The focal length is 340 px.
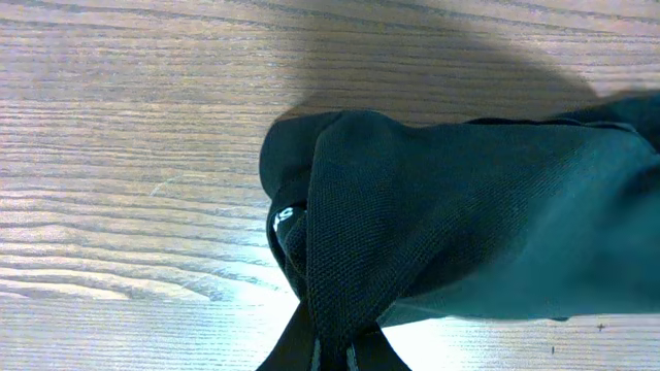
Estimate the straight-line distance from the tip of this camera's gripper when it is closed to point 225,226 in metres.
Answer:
0.162

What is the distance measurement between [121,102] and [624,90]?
34.4 cm

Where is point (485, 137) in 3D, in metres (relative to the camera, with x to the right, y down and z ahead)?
(0.090, -0.028, 0.196)

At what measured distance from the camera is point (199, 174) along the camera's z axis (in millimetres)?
235

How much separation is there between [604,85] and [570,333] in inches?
7.09

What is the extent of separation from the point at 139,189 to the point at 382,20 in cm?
20.4

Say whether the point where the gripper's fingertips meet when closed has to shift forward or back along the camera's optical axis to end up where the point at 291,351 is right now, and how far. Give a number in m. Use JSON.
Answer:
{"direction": "back", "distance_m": 0.035}

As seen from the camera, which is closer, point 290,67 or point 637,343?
point 290,67

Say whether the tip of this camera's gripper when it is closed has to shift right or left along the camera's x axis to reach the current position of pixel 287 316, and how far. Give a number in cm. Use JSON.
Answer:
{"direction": "left", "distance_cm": 3.2}

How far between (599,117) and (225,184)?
261 millimetres

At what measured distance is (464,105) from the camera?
227 millimetres

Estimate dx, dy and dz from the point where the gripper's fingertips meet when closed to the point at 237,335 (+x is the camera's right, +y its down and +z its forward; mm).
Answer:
(-70, 78, 154)

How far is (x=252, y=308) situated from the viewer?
0.808ft

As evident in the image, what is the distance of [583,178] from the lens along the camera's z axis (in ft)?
0.633

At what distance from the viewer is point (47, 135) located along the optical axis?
0.233m

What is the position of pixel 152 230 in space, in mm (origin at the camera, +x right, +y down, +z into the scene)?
(-130, 32, 240)

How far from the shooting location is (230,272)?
0.798 ft

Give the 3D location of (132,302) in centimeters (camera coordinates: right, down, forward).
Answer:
(-14.8, 8.7, 24.7)

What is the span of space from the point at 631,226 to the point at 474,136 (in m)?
0.122

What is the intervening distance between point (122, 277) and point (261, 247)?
0.106 m

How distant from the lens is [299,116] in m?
0.229

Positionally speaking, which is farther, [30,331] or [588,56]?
[30,331]

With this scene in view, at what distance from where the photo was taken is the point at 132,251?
242mm

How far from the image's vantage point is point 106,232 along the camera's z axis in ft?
0.789
